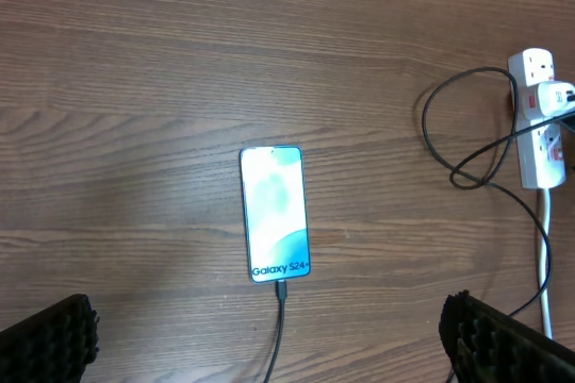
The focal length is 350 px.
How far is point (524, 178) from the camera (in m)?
0.52
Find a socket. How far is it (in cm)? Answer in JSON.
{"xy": [530, 64], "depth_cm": 50.3}
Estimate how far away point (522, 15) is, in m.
0.53
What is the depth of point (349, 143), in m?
0.45
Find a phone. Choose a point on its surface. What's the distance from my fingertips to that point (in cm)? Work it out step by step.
Where the fingertips would meet: pixel (257, 314), depth ≈ 9.5 cm
Phone: pixel (277, 237), depth ≈ 41.1 cm
Ahead = object depth - fingertip depth = 41.1 - 9.5 = 31.6 cm
Right of the fingertips ≈ 2.0 cm
Down from the fingertips ≈ 2.0 cm
Straight-line distance = √(ahead² + right² + down²) = √(31.6² + 2.0² + 2.0²) = 31.7 cm
